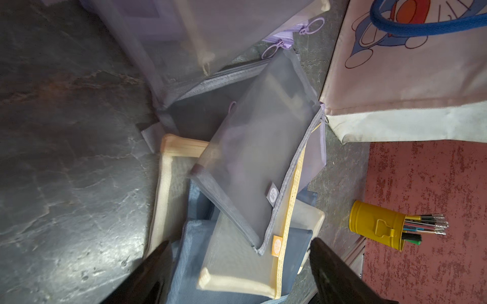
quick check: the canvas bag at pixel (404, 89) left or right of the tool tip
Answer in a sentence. The side of the gripper that the canvas bag at pixel (404, 89) is on is the right.
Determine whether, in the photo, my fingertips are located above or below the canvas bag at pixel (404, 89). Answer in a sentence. In the photo, the fingertips are below the canvas bag at pixel (404, 89).
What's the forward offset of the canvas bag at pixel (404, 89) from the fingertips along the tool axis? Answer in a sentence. Depth-wise, along the approach, the canvas bag at pixel (404, 89) lies in front of the fingers by 7.6 inches.
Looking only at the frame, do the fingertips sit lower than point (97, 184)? Yes.
